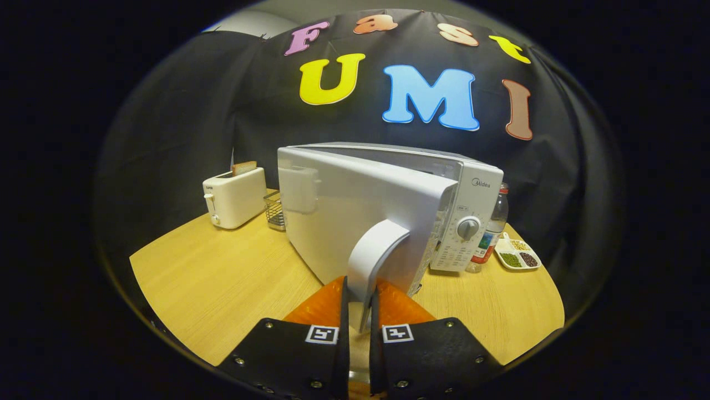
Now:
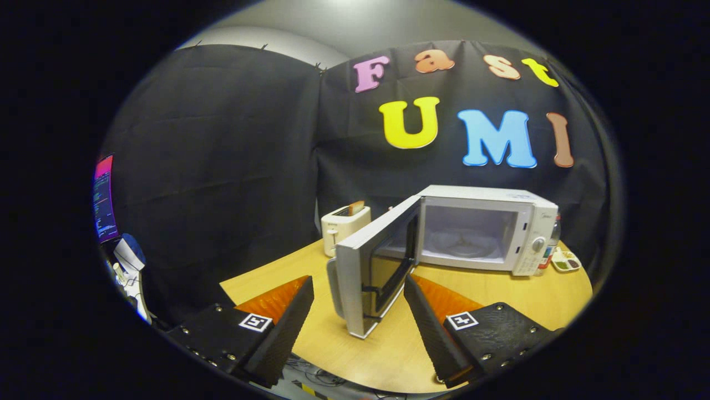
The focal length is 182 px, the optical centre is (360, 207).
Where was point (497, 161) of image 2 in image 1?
[426, 119]
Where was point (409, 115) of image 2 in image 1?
[329, 72]
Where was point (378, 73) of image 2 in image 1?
[312, 37]
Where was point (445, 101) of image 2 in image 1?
[373, 58]
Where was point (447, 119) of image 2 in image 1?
[370, 73]
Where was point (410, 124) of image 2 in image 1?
[327, 80]
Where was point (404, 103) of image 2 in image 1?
[326, 61]
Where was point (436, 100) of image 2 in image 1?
[361, 56]
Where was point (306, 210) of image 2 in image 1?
hidden
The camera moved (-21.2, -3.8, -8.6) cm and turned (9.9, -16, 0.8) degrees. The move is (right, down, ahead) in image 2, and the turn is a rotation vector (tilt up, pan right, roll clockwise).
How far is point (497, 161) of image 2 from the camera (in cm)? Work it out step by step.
In image 1: (426, 119)
Lens distortion: too large to triangulate
Estimated depth ≈ 58.8 cm
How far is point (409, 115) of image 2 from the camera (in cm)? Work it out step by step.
In image 1: (329, 72)
Lens distortion: too large to triangulate
Estimated depth ≈ 77.2 cm
